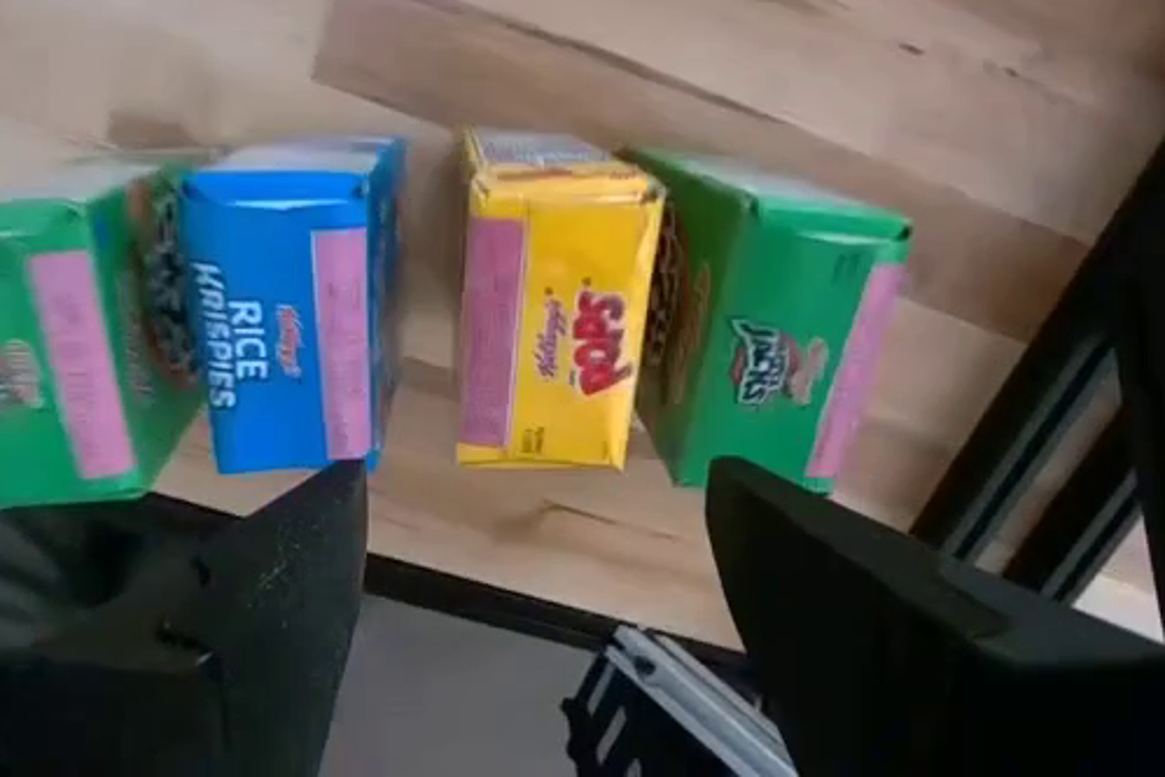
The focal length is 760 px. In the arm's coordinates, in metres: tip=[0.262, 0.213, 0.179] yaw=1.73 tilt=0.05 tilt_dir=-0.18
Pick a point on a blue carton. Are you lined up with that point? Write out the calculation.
Blue carton: at (290, 204)
Spot straight below the gripper: (527, 324)
Offset right in the picture ≈ -0.050 m
Offset up in the picture ≈ 0.027 m
Picture right, in the arm's axes = (cos(yaw), sin(yaw)) = (cos(1.73), sin(1.73)) = (-0.159, 0.987)
Picture up, in the arm's axes = (-sin(yaw), cos(yaw)) = (-0.987, -0.159)
Move = offset right · picture right + offset up · picture up = -0.050 · (-0.159, 0.987) + 0.027 · (-0.987, -0.159) = (-0.019, -0.054) m
New position = tip + move = (0.262, 0.213) + (-0.019, -0.054) = (0.243, 0.159) m
Distance to move = √((-0.019)² + (-0.054)²) = 0.057 m
Lined up (within 0.02 m)? 0.057 ≥ 0.02, so no
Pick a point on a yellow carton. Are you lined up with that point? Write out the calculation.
Yellow carton: at (566, 206)
Spot straight below the gripper: (527, 324)
Offset right in the picture ≈ 0.008 m
Offset up in the picture ≈ 0.026 m
Picture right, in the arm's axes = (cos(yaw), sin(yaw)) = (cos(1.73), sin(1.73)) = (-0.159, 0.987)
Picture up, in the arm's axes = (-sin(yaw), cos(yaw)) = (-0.987, -0.159)
Move = offset right · picture right + offset up · picture up = 0.008 · (-0.159, 0.987) + 0.026 · (-0.987, -0.159) = (-0.027, 0.004) m
New position = tip + move = (0.262, 0.213) + (-0.027, 0.004) = (0.235, 0.217) m
Distance to move = √((-0.027)² + 0.004²) = 0.027 m
Lined up (within 0.02 m)? 0.027 ≥ 0.02, so no
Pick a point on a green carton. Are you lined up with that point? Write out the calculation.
Green carton: at (778, 253)
Spot straight below the gripper: (527, 324)
Offset right in the picture ≈ 0.054 m
Offset up in the picture ≈ 0.017 m
Picture right, in the arm's axes = (cos(yaw), sin(yaw)) = (cos(1.73), sin(1.73)) = (-0.159, 0.987)
Picture up, in the arm's axes = (-sin(yaw), cos(yaw)) = (-0.987, -0.159)
Move = offset right · picture right + offset up · picture up = 0.054 · (-0.159, 0.987) + 0.017 · (-0.987, -0.159) = (-0.025, 0.051) m
New position = tip + move = (0.262, 0.213) + (-0.025, 0.051) = (0.237, 0.264) m
Distance to move = √((-0.025)² + 0.051²) = 0.057 m
Lined up (within 0.02 m)? 0.057 ≥ 0.02, so no
